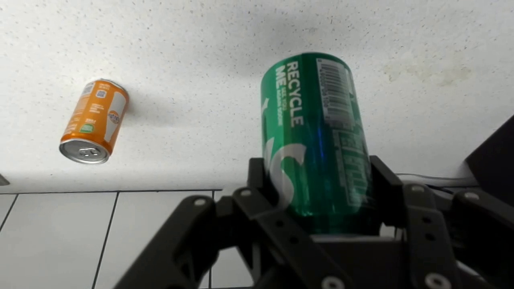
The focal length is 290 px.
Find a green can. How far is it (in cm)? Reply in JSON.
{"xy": [315, 149], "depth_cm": 13.6}
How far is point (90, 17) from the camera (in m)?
0.33
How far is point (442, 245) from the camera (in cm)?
8.2
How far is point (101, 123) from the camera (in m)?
0.36
